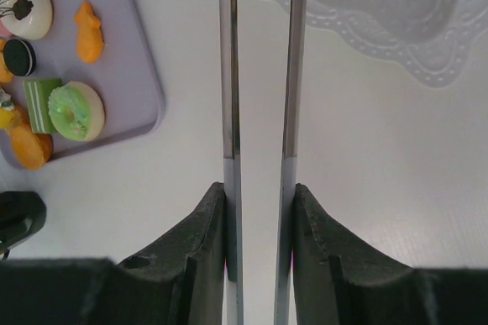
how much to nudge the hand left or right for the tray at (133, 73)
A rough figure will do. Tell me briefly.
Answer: It's 140 mm left.
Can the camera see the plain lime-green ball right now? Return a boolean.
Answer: False
